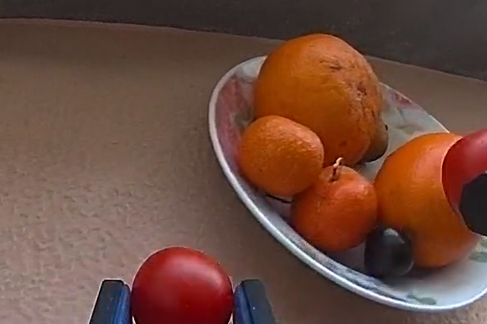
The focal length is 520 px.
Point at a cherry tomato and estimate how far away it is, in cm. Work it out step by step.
Pixel: (181, 288)
Opposite edges: (131, 298), (231, 298)
Size in the image = 231 − 131 = 100 px
Real size ≈ 2.3 cm
Depth = focal length × real size ÷ size in the image = 520 × 2.3 ÷ 100 = 12.0 cm
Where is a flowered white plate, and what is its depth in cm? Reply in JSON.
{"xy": [442, 288], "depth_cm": 21.5}
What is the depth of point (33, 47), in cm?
28.0
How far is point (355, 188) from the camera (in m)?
0.221
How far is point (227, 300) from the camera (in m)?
0.118
